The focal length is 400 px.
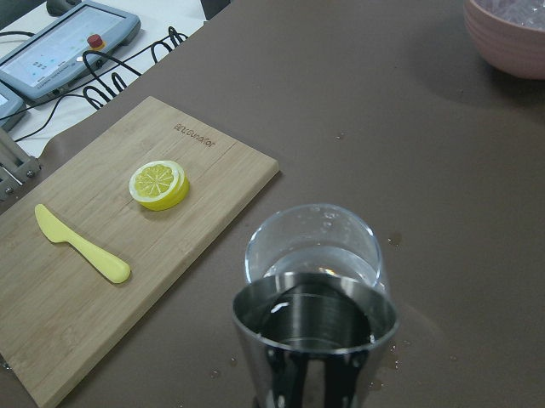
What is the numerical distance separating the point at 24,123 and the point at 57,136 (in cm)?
28.5

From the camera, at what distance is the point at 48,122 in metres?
0.76

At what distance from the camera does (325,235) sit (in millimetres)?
204

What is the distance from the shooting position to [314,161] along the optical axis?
1.533ft

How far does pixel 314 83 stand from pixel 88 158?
31.7 cm

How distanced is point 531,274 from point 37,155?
0.77 metres

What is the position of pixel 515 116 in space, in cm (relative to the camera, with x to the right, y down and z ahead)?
(28.1, -10.4, 45.7)

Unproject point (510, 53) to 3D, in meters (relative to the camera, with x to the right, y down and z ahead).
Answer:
(0.259, -0.167, 0.430)

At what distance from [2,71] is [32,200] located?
536 mm

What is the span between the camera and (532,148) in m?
0.43

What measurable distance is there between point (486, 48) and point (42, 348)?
56.6 cm

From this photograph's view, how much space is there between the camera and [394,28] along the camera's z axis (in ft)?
1.93

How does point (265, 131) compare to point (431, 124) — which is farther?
point (265, 131)

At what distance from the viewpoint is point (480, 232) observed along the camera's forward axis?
383 millimetres

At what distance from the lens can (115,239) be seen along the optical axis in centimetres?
42.8

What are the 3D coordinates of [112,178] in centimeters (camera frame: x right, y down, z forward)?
(-19.5, -3.3, 48.2)

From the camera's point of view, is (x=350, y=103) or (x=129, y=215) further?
(x=350, y=103)

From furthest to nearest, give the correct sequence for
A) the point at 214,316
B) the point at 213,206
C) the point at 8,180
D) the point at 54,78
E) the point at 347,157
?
the point at 54,78 > the point at 8,180 > the point at 347,157 > the point at 213,206 > the point at 214,316

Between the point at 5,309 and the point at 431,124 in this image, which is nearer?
the point at 5,309

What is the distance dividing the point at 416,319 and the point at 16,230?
0.44m

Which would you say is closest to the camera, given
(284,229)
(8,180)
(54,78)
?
(284,229)

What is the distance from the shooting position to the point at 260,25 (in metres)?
0.65

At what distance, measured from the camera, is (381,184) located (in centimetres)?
43.4
